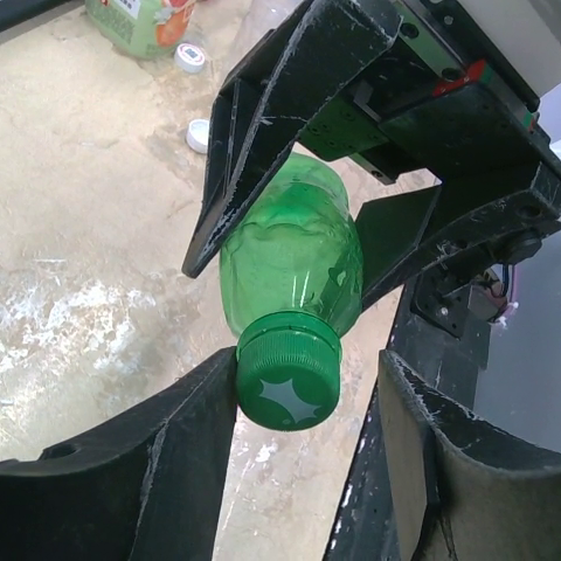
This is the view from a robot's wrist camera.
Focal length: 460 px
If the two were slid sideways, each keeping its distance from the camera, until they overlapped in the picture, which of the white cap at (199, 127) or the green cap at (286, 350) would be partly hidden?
the white cap

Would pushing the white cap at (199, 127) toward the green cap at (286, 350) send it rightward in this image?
yes

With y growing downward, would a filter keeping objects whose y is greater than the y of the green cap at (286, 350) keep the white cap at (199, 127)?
no

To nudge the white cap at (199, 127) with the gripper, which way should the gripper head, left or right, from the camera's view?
left

